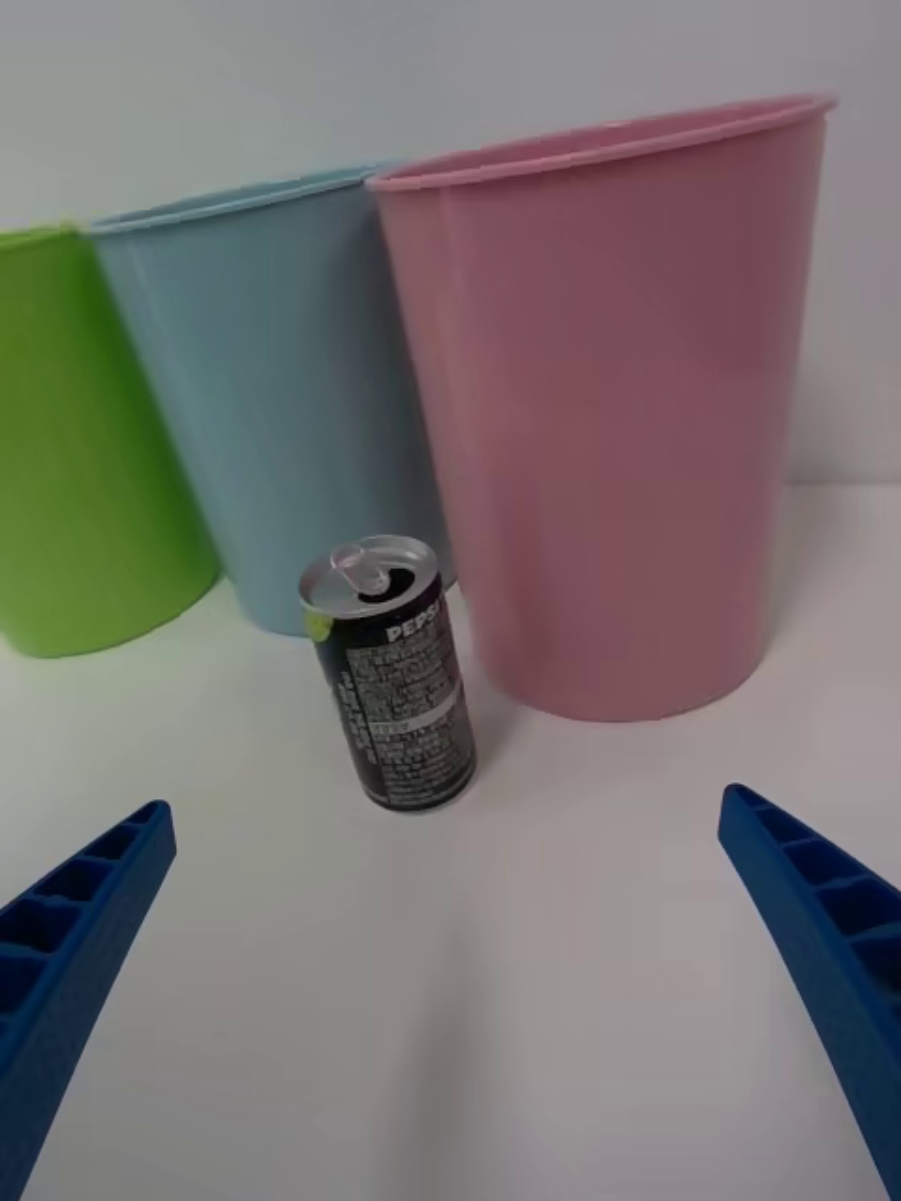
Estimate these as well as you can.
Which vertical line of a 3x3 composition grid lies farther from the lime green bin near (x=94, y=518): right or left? Right.
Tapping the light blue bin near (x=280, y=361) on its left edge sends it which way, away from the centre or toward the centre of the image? Toward the centre.
